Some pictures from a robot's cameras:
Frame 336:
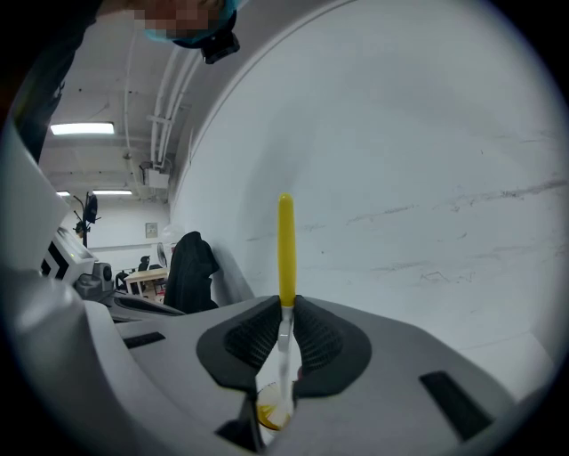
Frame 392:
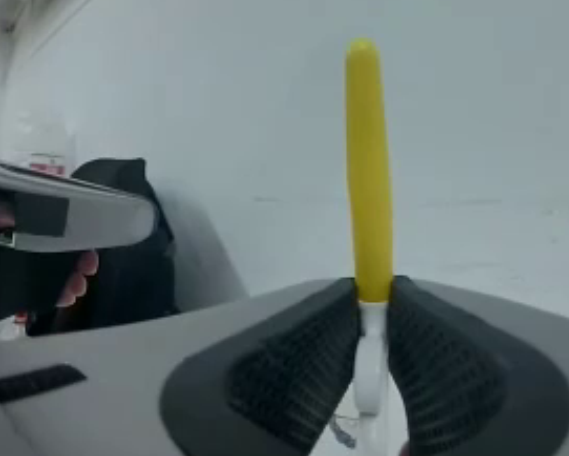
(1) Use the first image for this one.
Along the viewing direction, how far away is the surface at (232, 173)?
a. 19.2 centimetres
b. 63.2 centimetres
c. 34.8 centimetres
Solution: b
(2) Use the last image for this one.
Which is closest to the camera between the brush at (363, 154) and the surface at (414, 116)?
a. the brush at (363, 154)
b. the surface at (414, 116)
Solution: a
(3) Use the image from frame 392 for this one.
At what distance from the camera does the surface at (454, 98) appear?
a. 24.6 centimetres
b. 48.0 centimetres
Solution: b
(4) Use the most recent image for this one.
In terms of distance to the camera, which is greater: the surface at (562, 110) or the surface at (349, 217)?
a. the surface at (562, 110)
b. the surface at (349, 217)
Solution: b
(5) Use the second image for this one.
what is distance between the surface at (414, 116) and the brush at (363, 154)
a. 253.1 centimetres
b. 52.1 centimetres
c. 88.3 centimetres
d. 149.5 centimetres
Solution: b
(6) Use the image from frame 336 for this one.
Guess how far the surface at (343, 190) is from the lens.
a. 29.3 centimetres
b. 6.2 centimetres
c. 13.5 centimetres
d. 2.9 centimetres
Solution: a
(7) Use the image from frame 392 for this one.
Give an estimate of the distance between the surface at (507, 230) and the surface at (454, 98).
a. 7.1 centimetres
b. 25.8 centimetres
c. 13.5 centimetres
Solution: b
